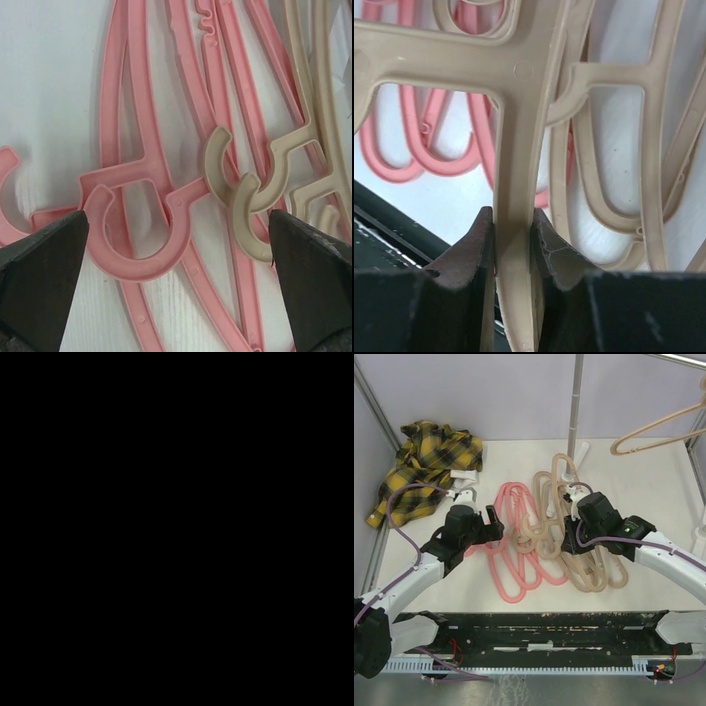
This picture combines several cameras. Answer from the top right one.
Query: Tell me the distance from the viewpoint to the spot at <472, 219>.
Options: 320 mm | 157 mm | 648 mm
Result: 320 mm
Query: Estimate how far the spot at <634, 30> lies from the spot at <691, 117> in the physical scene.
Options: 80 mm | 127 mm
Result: 80 mm
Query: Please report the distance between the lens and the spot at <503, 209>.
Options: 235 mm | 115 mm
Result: 115 mm
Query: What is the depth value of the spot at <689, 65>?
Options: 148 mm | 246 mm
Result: 246 mm
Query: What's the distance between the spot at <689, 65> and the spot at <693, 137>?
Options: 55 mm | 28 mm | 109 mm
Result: 55 mm
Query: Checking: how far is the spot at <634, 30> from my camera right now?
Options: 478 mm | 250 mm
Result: 250 mm
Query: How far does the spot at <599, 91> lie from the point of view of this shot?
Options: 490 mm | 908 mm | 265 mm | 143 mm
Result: 265 mm
